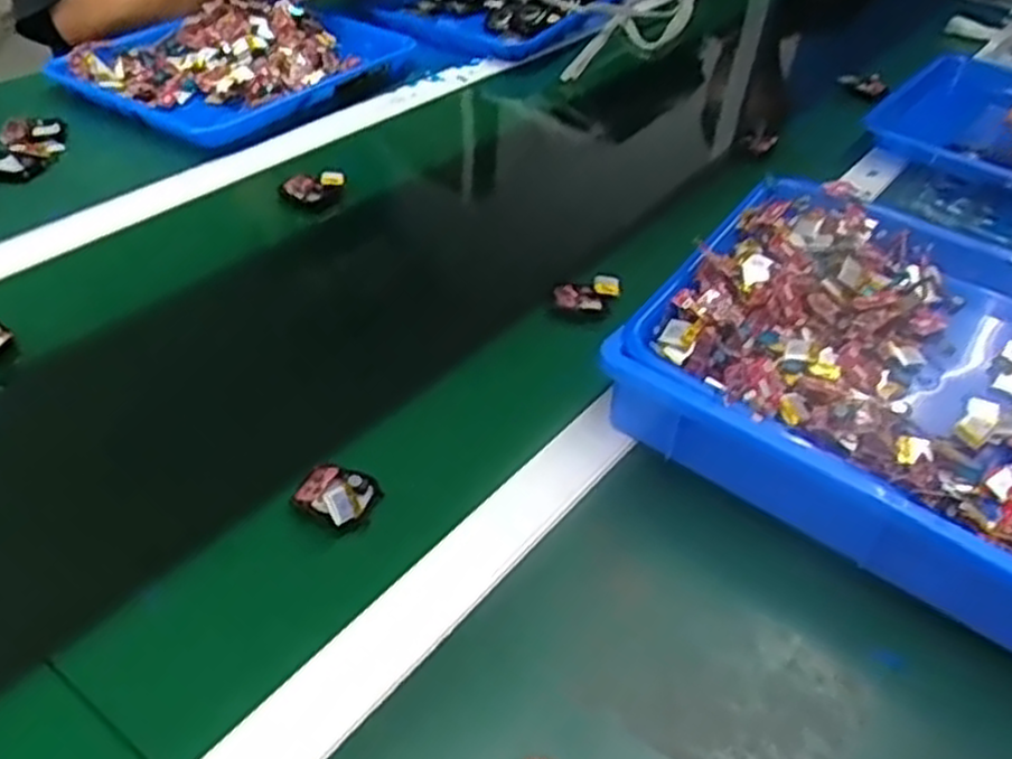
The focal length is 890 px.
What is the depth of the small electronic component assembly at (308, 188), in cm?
79.3
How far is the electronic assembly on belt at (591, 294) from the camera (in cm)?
69.8
